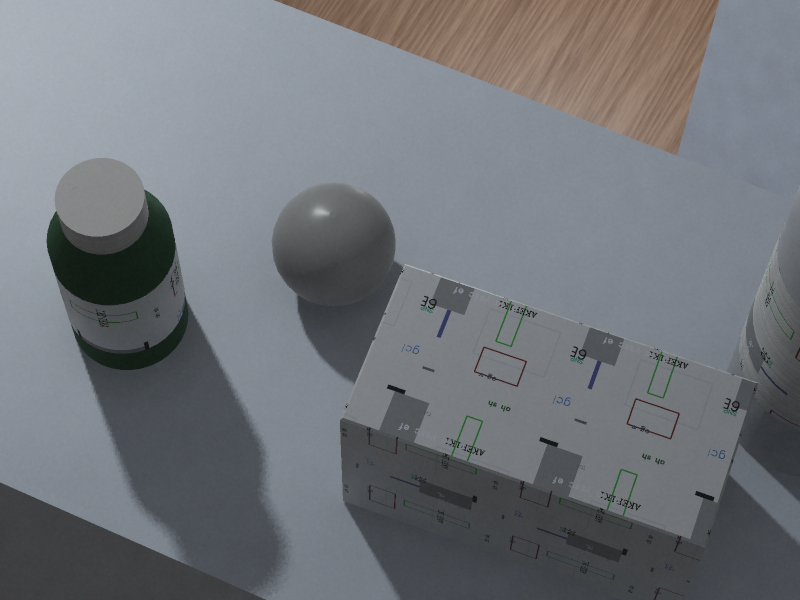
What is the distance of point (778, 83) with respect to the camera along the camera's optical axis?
37.14 inches

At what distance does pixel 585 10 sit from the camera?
1.507m

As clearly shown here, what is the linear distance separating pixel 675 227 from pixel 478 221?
0.249 feet

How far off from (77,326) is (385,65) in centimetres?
17.1

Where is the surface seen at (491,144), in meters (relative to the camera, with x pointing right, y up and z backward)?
(0.036, 0.061, -0.792)

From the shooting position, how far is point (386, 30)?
1497mm

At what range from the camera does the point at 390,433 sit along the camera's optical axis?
655 millimetres

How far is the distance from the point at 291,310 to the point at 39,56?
15.3 cm

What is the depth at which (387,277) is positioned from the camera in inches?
30.17

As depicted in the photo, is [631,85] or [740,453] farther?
[631,85]

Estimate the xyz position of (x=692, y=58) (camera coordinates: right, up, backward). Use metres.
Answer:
(0.216, 0.178, -1.489)

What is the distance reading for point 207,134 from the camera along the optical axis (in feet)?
2.601

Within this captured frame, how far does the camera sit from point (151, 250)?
689 mm

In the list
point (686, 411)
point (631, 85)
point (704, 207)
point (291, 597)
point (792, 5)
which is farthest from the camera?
point (631, 85)

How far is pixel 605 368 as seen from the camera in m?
0.666

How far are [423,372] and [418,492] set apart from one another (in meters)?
0.049

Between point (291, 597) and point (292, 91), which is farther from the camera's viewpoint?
point (292, 91)
